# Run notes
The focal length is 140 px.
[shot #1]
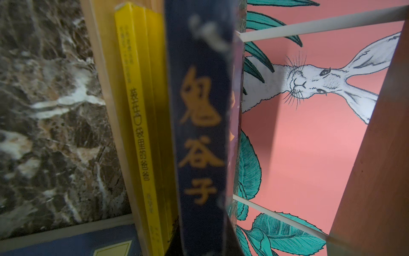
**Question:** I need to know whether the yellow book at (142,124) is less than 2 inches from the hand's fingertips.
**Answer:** no

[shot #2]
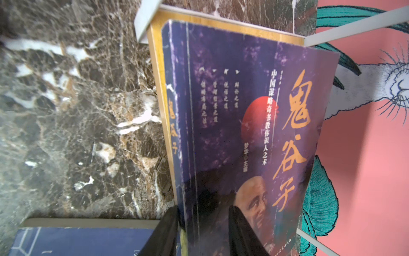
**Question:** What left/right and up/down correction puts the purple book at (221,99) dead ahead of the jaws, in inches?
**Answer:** Move the gripper 0.5 inches right and 2.6 inches up.

